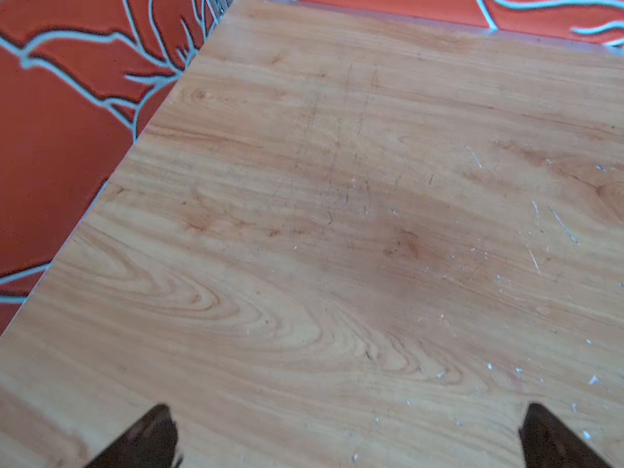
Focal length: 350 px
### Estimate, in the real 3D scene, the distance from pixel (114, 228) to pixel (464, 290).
30.4cm

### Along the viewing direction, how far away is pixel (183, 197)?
33.8cm

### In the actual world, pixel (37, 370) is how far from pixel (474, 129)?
40.5cm

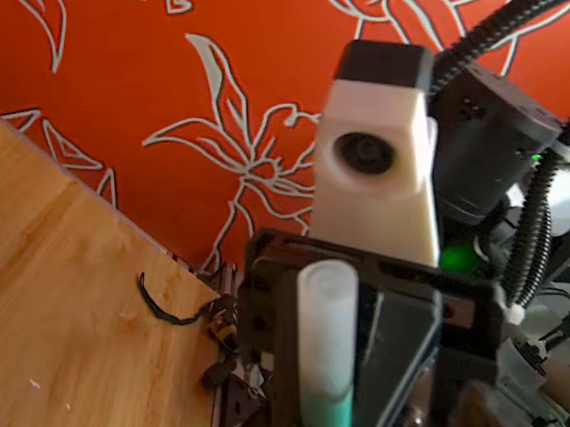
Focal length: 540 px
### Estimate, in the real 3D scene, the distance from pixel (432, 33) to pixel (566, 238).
33.7cm

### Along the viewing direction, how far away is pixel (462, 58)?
21.0cm

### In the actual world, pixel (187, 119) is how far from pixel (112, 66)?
12.8cm

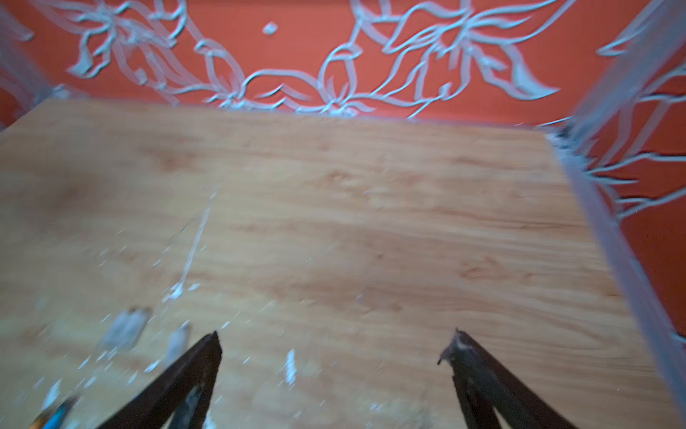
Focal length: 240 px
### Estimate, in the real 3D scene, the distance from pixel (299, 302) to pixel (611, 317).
35.7cm

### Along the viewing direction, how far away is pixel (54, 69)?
56.1cm

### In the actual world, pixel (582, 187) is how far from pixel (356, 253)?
41.4cm

